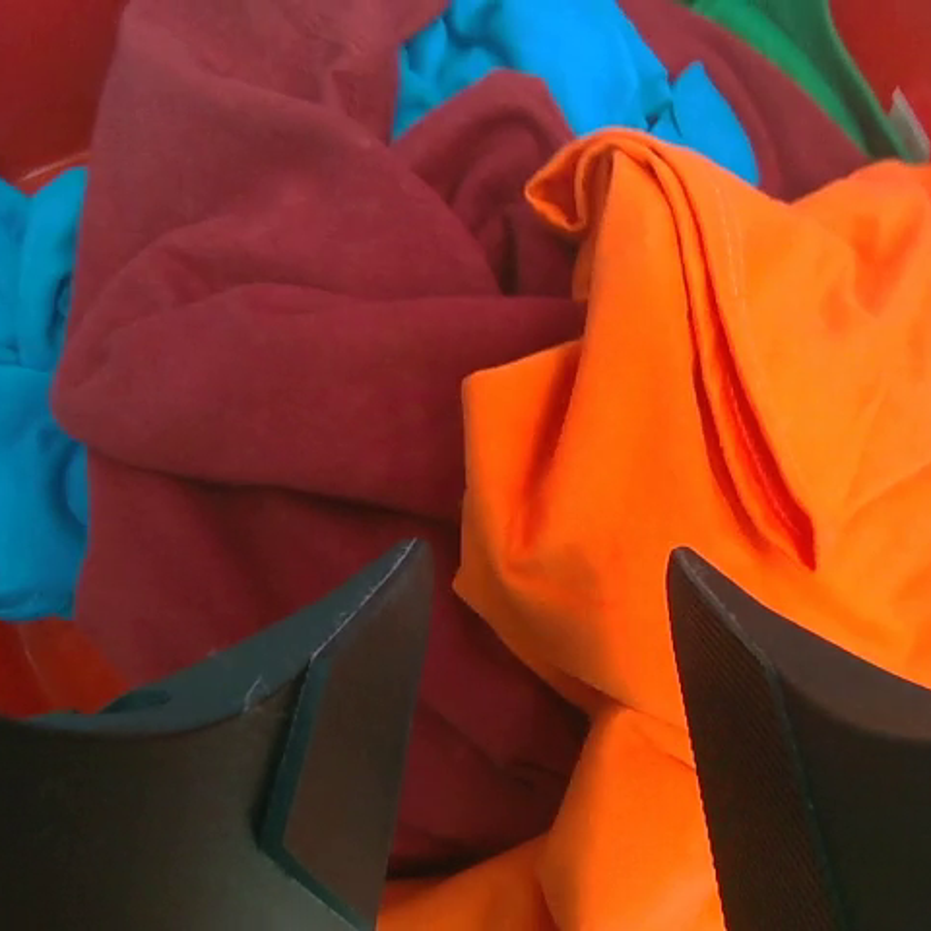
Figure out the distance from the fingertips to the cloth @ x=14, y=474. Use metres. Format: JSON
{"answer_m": 0.196}
